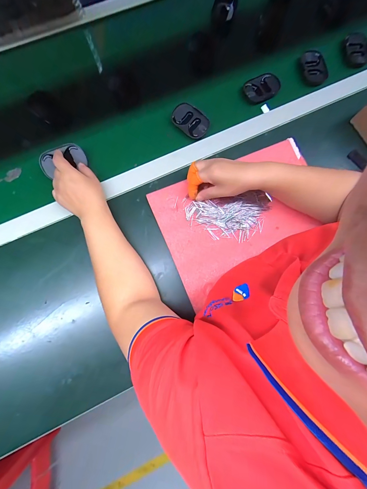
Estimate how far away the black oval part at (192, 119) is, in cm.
47.7
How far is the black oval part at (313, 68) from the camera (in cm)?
52.6
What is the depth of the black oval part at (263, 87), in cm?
50.8
